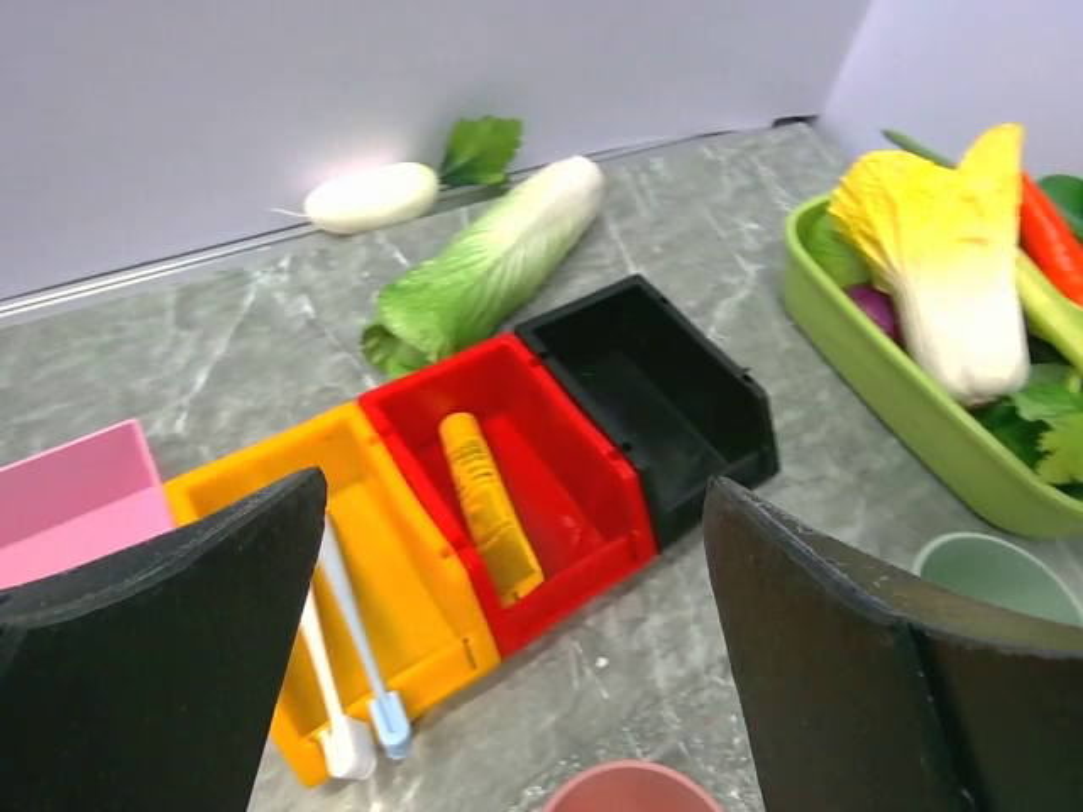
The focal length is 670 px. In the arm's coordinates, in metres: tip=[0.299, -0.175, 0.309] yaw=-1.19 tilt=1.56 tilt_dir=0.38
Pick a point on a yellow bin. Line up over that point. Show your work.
Yellow bin: at (430, 638)
Going straight down, the gripper lands at: (478, 763)
Gap right in the image ≈ -0.034 m
Gap up in the image ≈ 0.066 m
Image right, in the arm's axes = (cos(yaw), sin(yaw)) = (cos(-1.19), sin(-1.19)) = (0.372, -0.928)
Image up, in the arm's axes = (-sin(yaw), cos(yaw)) = (0.928, 0.372)
Move = gap right · image right + gap up · image up = -0.034 · (0.372, -0.928) + 0.066 · (0.928, 0.372) = (0.049, 0.056) m
Goal = tip + move = (0.299, -0.175) + (0.049, 0.056) = (0.348, -0.119) m
Distance to move = √(0.049² + 0.056²) = 0.074 m
Lined up already (within 0.02 m)? 0.074 ≥ 0.02, so no
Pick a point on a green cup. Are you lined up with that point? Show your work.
Green cup: at (975, 565)
Going straight down, the gripper lands at: (478, 763)
Gap right in the image ≈ 0.260 m
Gap up in the image ≈ 0.081 m
Image right, in the arm's axes = (cos(yaw), sin(yaw)) = (cos(-1.19), sin(-1.19)) = (0.372, -0.928)
Image up, in the arm's axes = (-sin(yaw), cos(yaw)) = (0.928, 0.372)
Move = gap right · image right + gap up · image up = 0.260 · (0.372, -0.928) + 0.081 · (0.928, 0.372) = (0.172, -0.211) m
Goal = tip + move = (0.299, -0.175) + (0.172, -0.211) = (0.471, -0.386) m
Distance to move = √(0.172² + (-0.211)²) = 0.272 m
Lined up (within 0.02 m)? 0.272 ≥ 0.02, so no
